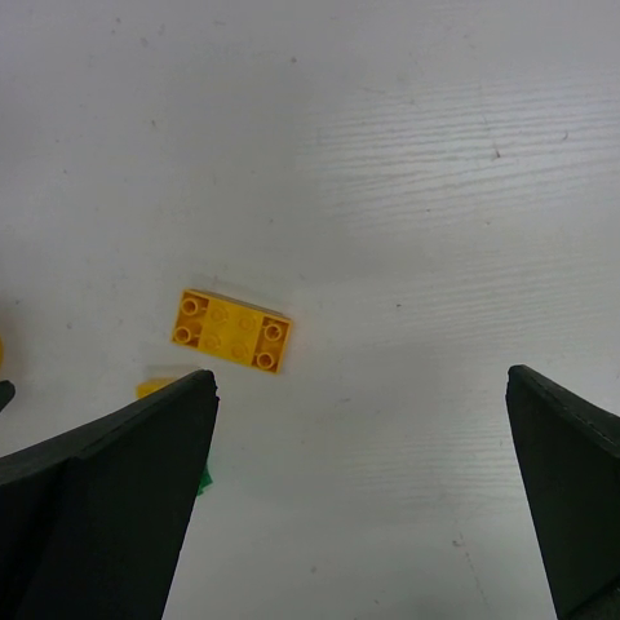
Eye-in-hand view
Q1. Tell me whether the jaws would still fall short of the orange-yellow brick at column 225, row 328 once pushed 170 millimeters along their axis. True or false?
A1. false

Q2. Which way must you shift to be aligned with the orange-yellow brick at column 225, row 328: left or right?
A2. left

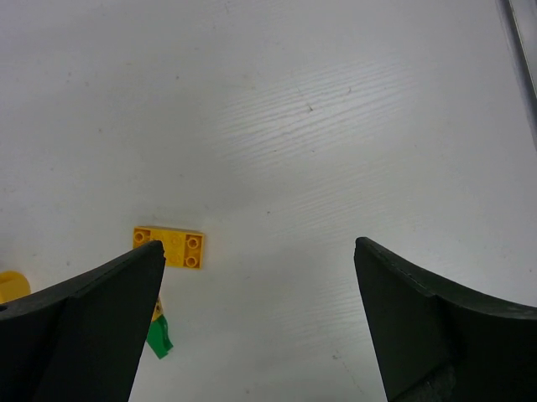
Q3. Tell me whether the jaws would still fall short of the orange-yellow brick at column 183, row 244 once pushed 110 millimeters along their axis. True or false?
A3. false

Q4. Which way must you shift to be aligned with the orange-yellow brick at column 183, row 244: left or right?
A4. left

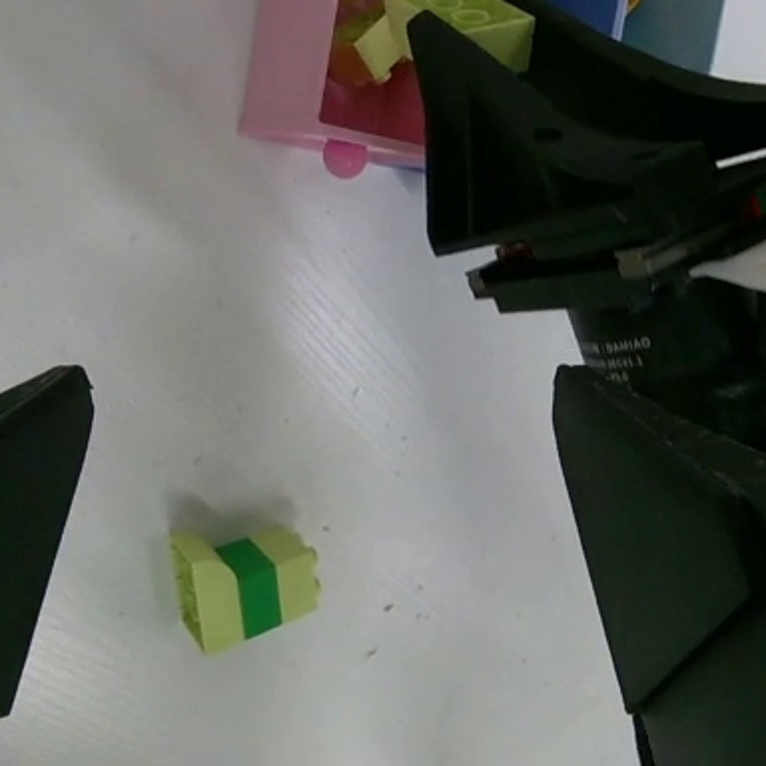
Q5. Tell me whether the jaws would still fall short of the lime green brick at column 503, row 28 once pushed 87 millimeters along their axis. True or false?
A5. true

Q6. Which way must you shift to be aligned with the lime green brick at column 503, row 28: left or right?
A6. right

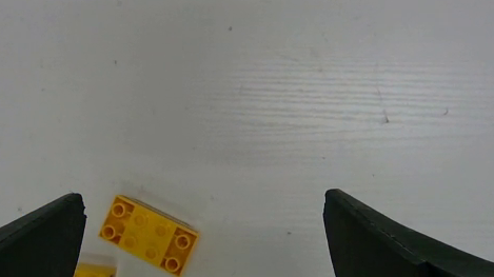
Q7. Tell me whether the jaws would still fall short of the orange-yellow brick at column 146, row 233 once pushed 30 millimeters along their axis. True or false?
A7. true

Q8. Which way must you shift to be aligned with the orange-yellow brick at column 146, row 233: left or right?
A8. left

